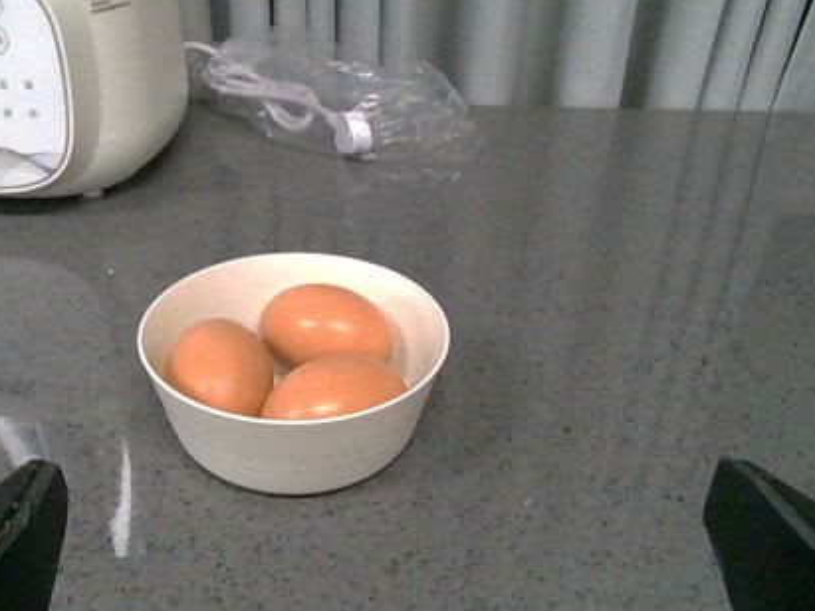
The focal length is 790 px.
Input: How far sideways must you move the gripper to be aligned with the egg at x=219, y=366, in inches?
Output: 1.6 inches to the left
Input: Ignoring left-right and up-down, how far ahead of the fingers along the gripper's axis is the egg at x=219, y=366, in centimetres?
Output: roughly 16.5 centimetres
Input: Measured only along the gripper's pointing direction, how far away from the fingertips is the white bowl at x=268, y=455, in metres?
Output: roughly 0.131 metres
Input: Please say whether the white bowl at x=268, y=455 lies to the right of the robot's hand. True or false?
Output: false
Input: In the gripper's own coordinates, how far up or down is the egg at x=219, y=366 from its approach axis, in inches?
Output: 3.8 inches down
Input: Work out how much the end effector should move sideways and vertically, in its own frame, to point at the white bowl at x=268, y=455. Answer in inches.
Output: 0.8 inches to the left, 4.3 inches down
